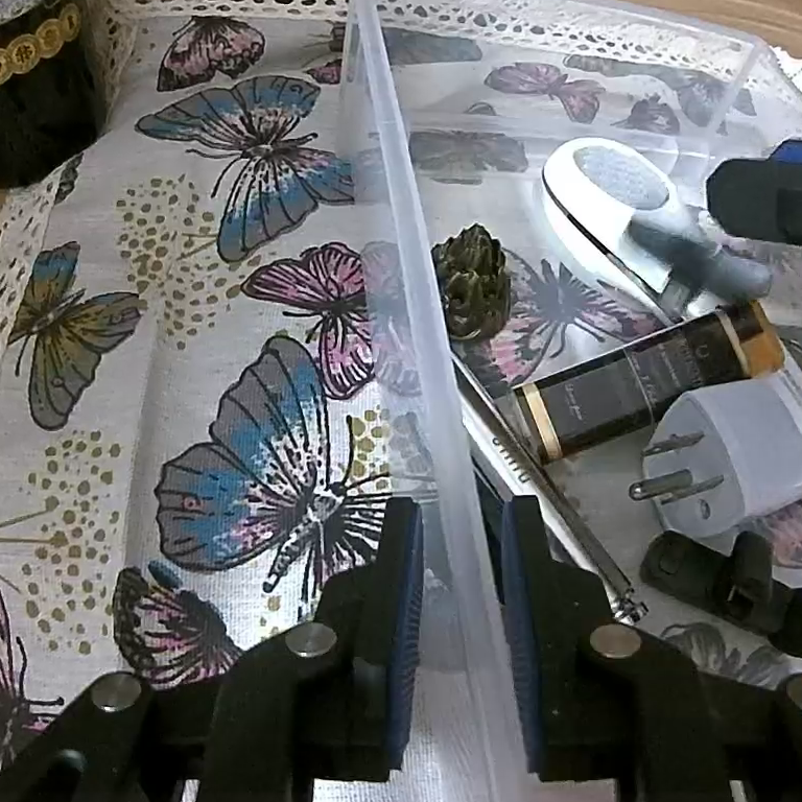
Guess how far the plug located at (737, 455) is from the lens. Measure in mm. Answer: ~144 millimeters
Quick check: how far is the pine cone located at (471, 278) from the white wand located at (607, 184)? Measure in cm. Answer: ~5.5 centimeters
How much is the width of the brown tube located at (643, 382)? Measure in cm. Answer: ~2.2 centimeters
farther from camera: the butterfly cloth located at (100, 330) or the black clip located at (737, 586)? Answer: the butterfly cloth
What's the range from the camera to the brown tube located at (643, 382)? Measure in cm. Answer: ~16.9 centimeters
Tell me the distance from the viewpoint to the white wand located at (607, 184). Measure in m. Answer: ~0.194 meters
